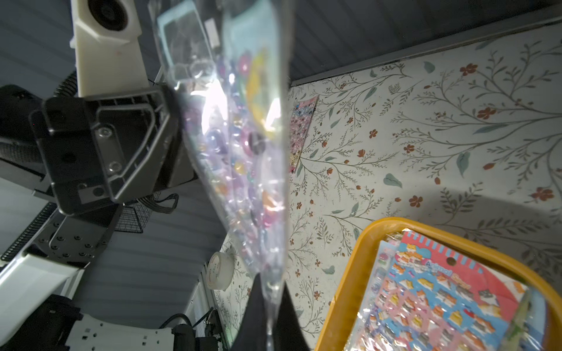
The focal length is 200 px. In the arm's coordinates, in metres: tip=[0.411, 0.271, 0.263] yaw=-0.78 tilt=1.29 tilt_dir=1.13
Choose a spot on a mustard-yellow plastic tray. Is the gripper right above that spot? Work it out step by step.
Mustard-yellow plastic tray: pixel (346, 302)
Where the gripper would land: (425, 314)
Offset right in the picture ≈ -0.087 m
Offset up in the picture ≈ 0.017 m
Picture right, in the arm's axes = (cos(yaw), sin(yaw)) = (cos(-0.78), sin(-0.78)) = (0.711, -0.703)
Picture up, in the arm's axes = (-sin(yaw), cos(yaw)) = (0.703, 0.711)
Move = offset right × picture right + offset up × picture up = -0.087 × (0.711, -0.703) + 0.017 × (0.703, 0.711) = (-0.050, 0.073) m
New position = tip + move = (0.411, 0.271) + (-0.050, 0.073) = (0.361, 0.344) m
Length of the move = √((-0.050)² + 0.073²) = 0.088 m
Lined up (within 0.02 m)? 0.088 ≥ 0.02, so no
